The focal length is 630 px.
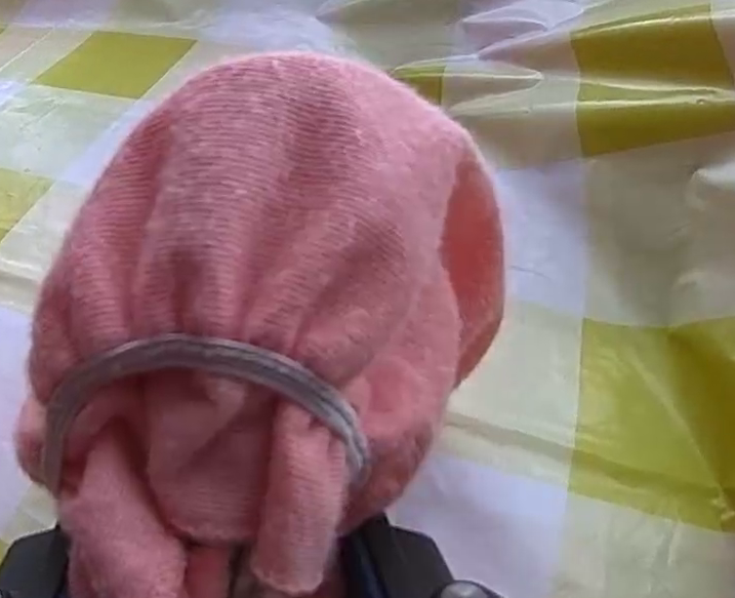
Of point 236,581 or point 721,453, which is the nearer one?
point 236,581

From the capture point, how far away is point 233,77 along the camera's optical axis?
0.278 feet

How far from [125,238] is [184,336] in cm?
1.7

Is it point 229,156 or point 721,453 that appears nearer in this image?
point 229,156

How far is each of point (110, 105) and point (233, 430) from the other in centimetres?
19.1

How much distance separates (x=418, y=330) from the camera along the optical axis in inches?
3.72

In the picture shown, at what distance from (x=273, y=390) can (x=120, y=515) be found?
0.027 m

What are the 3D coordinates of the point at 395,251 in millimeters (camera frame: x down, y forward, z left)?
(-6, 84, -4)

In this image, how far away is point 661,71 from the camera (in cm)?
20.5

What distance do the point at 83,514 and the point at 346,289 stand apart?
47 millimetres

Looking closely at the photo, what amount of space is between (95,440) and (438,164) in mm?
63

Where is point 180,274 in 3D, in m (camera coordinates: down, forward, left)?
(-0.003, 0.078, 0.024)

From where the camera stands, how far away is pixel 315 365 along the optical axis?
79 mm

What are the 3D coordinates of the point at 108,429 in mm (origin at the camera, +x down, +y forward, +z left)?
(18, 80, 35)

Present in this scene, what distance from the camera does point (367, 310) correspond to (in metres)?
0.083

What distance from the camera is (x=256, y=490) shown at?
0.260 ft

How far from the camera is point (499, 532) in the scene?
0.429 ft

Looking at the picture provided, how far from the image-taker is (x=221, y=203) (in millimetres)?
80

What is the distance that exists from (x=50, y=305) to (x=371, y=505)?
5.6 centimetres

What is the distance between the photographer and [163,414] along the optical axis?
7.8 cm

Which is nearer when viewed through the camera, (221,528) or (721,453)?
(221,528)
